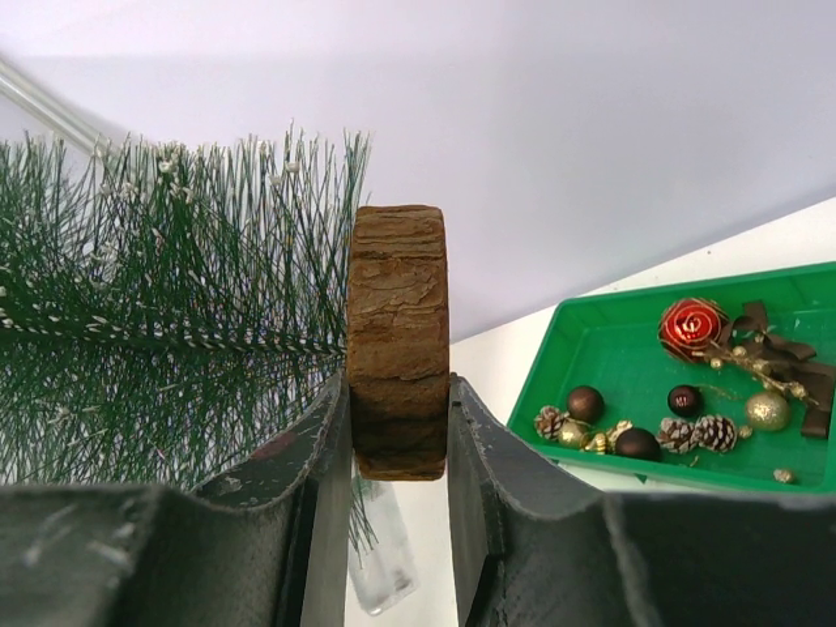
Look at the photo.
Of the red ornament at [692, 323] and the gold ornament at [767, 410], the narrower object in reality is the gold ornament.
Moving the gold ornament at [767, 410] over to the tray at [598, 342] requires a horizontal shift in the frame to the left.
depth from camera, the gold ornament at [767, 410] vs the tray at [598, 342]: closer
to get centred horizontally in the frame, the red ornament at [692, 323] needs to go left.
